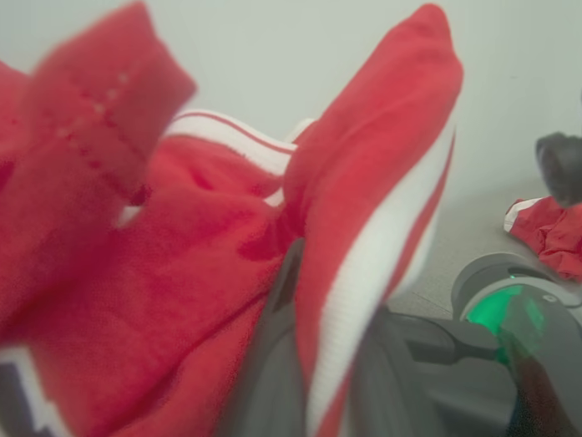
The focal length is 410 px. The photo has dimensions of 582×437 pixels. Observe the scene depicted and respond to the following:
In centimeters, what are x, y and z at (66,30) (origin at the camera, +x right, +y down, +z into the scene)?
(-25.1, -21.1, 47.3)

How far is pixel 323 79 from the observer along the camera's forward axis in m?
0.653

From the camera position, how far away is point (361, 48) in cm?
65.3

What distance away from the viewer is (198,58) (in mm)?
563

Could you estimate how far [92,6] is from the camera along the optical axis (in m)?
0.482

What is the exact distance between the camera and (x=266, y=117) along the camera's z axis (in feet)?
2.104

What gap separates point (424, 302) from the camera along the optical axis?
0.534 meters

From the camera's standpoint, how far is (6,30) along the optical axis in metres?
0.451

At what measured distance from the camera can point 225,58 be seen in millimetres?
578

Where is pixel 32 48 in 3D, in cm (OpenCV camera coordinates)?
(-28.6, -19.0, 47.0)

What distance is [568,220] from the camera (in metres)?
0.493
